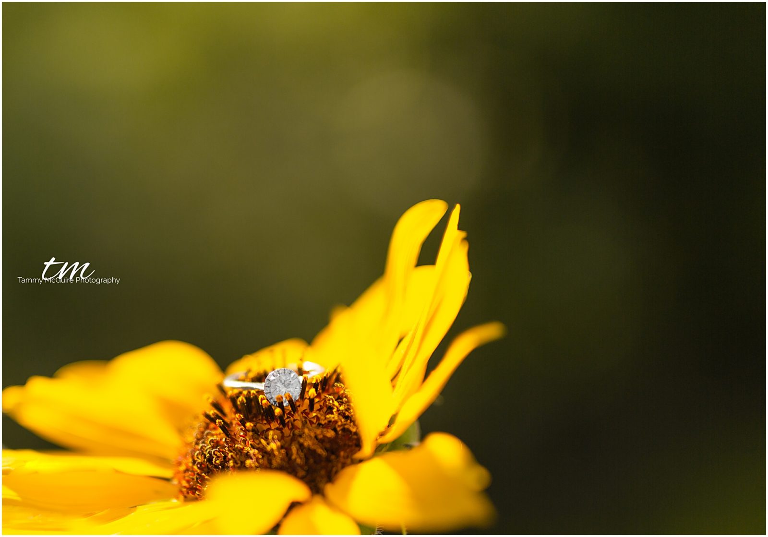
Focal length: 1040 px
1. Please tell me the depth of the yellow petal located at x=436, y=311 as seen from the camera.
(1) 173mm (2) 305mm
1
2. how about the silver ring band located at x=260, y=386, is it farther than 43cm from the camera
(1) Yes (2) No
2
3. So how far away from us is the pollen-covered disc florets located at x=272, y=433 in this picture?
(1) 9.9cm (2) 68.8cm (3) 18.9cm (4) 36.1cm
3
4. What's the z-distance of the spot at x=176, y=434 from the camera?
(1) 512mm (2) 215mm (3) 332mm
2
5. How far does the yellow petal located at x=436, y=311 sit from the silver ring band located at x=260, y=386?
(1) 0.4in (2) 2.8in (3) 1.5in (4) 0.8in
3
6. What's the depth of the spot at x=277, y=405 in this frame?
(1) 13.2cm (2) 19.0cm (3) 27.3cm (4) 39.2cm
2
